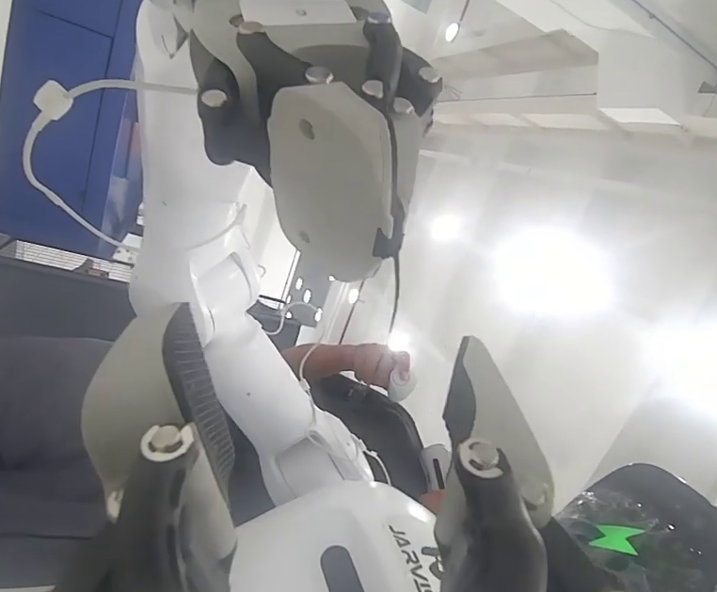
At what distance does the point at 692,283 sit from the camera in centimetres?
482.8

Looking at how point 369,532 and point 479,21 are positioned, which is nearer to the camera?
point 369,532

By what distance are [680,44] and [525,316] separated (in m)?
3.23

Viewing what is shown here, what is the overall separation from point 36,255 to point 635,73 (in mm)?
5448

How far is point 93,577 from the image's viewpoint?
0.213ft

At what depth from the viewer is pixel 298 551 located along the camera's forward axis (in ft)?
1.10

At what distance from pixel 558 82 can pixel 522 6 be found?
5.168 feet

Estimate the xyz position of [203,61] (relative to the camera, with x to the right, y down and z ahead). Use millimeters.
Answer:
(-54, -81, 161)

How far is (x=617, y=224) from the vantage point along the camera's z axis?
18.137 feet

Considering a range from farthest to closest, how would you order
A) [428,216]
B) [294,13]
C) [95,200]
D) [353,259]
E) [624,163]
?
[428,216]
[624,163]
[95,200]
[294,13]
[353,259]

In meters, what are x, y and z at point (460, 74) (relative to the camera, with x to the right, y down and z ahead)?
(1.540, -3.332, 7.216)

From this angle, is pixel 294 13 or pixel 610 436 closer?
pixel 294 13

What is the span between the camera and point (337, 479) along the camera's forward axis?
51.5 centimetres

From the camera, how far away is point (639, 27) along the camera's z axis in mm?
4524

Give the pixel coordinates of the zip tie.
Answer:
(396, 295)

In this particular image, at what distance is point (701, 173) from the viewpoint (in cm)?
503.6

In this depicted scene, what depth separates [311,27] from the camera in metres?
0.16

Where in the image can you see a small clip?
[52,102]

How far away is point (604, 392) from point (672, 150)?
2853mm
